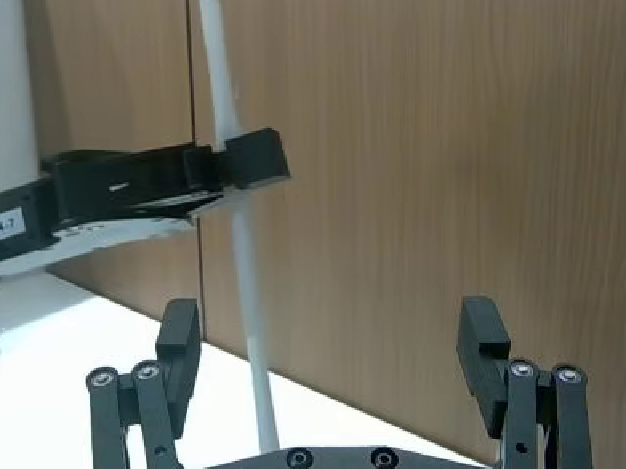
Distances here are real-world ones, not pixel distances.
Prompt: What is the distance between pixel x=277, y=240 and pixel x=338, y=240, measured point to point? Reply in plain English.
Response: It comes to 78 mm.

Prompt: Which is the far one, pixel x=248, y=402 or pixel x=466, y=119? Reply in plain English.
Response: Pixel x=248, y=402, by depth.

Prompt: whether pixel x=277, y=240 is farther from the viewer than pixel x=591, y=234
Answer yes or no.
Response: Yes.

Prompt: please estimate depth for pixel x=338, y=240
Reply in plain English.
Response: 578 mm or so.

Prompt: hey which is further back, pixel x=346, y=96 or pixel x=162, y=248
Reply in plain English.
Response: Pixel x=162, y=248 is deeper.

